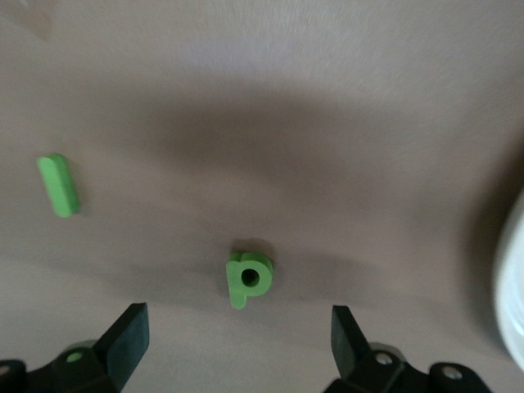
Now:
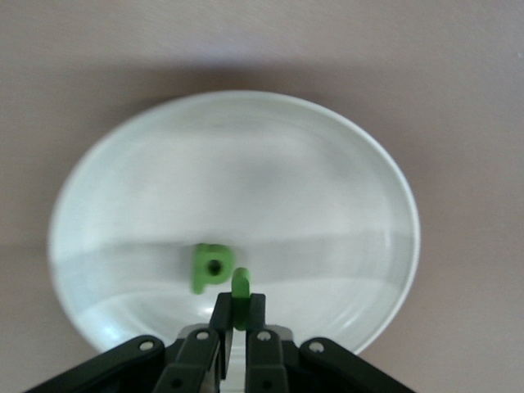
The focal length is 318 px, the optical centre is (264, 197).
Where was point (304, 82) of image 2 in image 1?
out of view
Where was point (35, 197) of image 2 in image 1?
[510, 73]
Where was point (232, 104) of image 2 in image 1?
out of view
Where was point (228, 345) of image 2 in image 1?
on the gripper
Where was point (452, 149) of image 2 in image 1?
out of view
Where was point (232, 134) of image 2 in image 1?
out of view
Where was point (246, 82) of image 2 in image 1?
out of view
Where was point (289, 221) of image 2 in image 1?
out of view
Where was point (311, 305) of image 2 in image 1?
out of view
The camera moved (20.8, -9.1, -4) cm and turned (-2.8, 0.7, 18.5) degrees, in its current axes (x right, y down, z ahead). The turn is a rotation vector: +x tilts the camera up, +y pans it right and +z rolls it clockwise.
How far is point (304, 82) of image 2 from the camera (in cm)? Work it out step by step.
Same point in image 1: out of view, so can't triangulate
Depth by eye ≈ 16.1 cm
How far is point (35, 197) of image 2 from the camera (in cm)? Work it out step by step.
Same point in image 1: (510, 73)
Lens distortion: small
With the camera's turn undone = (510, 73) rotated by (2.8, -0.7, -18.5) degrees = (455, -17)
Disparity in x = 455 − 35 = 420 px
Pixels from centre = 455 − 264 = 191 px
Depth = (focal length × move right − pixels from centre × move ahead) / disparity = (318 × 20.8 − 191 × (-4)) / 420 = (6614.4 − (-764)) / 420 = 7378.4 / 420 = 17.6 cm
